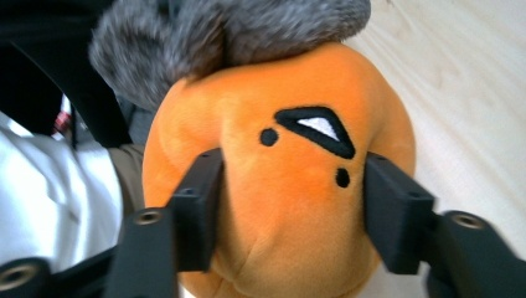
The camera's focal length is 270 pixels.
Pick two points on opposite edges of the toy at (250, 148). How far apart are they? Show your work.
Real size ~ 11.4 cm
Endpoints: (147, 148), (413, 148)
Size in pixels = 413 - 147 = 266 px
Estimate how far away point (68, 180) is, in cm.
27.9
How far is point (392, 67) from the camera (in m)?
0.238
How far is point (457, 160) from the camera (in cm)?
17.3
